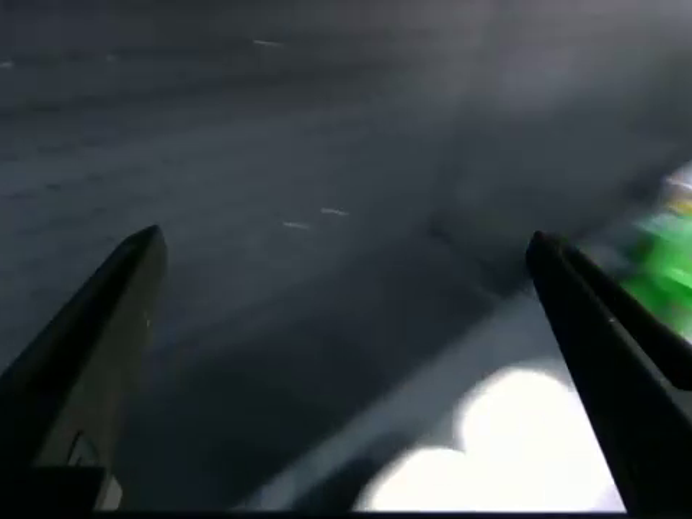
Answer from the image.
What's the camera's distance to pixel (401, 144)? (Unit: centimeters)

Approx. 46.8 cm.

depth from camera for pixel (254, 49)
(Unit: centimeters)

Approx. 30.8 cm.

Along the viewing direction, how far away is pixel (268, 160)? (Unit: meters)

Approx. 0.366 m.

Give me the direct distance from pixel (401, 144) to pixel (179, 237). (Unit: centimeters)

Approx. 23.6 cm.

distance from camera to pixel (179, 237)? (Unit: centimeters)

Approx. 34.2 cm.

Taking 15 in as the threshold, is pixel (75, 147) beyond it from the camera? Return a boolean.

False

